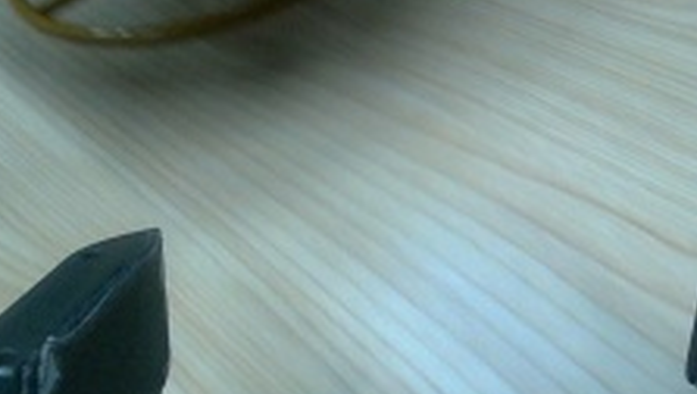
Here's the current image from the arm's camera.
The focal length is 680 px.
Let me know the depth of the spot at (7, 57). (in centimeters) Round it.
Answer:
about 26 centimeters
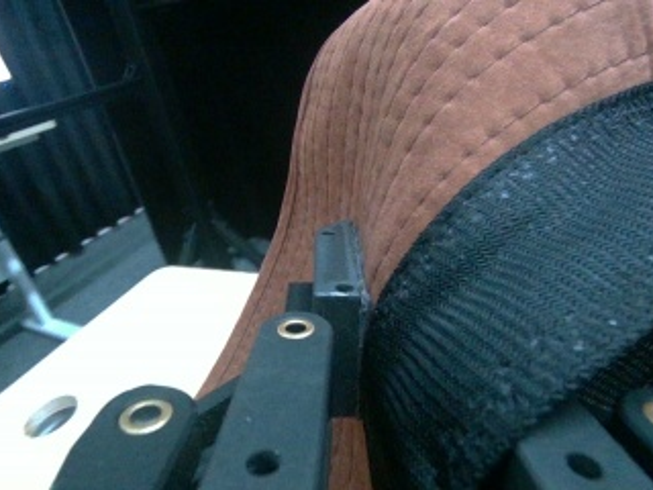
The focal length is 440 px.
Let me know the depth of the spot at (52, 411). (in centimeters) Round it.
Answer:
about 41 centimeters
